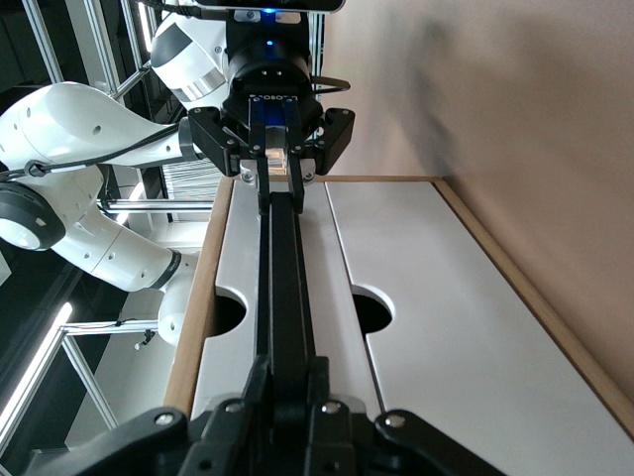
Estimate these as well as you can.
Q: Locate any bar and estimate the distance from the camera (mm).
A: (282,289), 180 mm
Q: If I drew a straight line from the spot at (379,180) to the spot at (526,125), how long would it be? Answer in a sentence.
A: Taking depth into account, the spot at (379,180) and the spot at (526,125) are 132 mm apart.
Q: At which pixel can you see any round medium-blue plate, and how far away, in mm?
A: This photo doesn't show any round medium-blue plate.
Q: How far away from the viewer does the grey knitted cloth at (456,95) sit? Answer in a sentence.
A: The camera can't see the grey knitted cloth from here.
